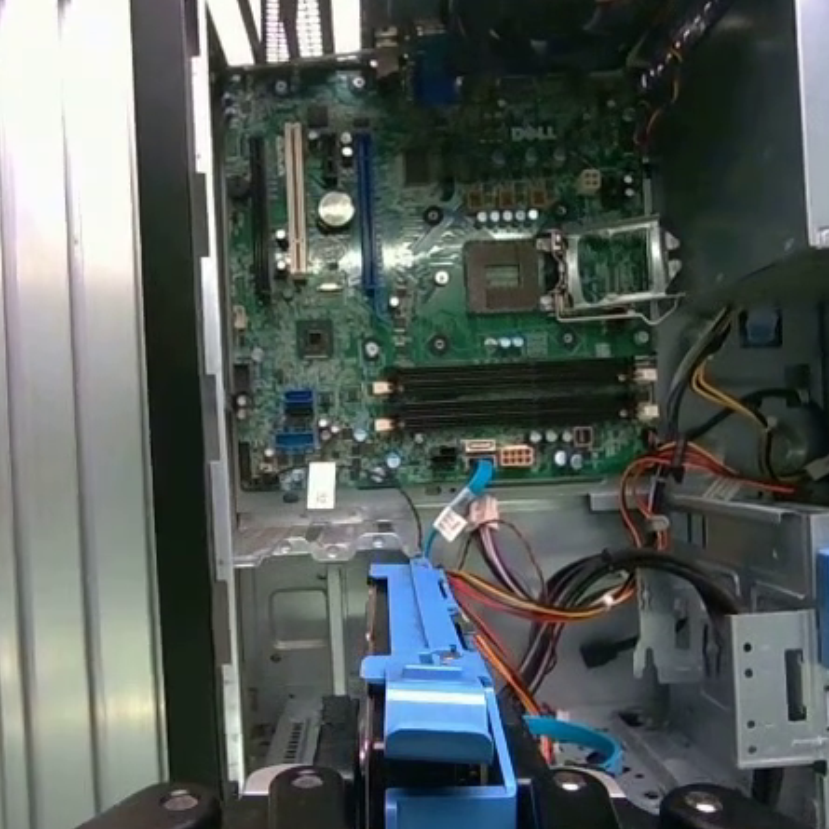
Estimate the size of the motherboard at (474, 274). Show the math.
Real span ≈ 24.6 cm
Opposite edges: (229, 282), (667, 268)
Span in pixels = √((667 − 229)² + (282 − 268)²) = 438 px
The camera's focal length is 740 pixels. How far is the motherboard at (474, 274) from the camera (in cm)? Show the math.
Distance = focal length × real span / span in pixels = 740 × 24.6 / 438 = 41.6 cm
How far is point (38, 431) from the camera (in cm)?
44.0
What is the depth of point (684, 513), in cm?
39.8
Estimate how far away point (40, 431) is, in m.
0.440
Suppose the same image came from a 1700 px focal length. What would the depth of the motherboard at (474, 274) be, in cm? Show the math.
Distance = focal length × real span / span in pixels = 1700 × 24.6 / 438 = 95.5 cm
